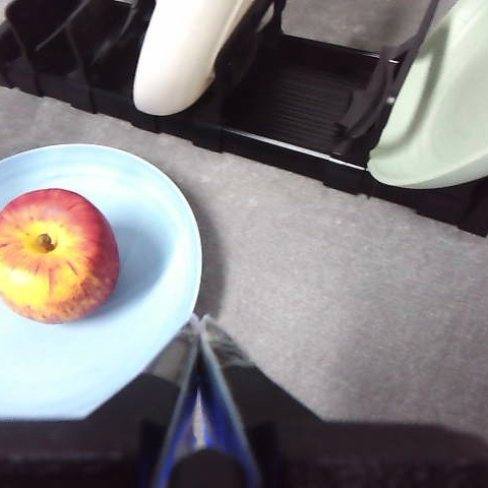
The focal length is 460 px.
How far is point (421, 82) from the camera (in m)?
0.317
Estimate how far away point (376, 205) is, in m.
0.299
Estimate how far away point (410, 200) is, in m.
0.287
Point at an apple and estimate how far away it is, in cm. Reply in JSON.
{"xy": [51, 249], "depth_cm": 24.5}
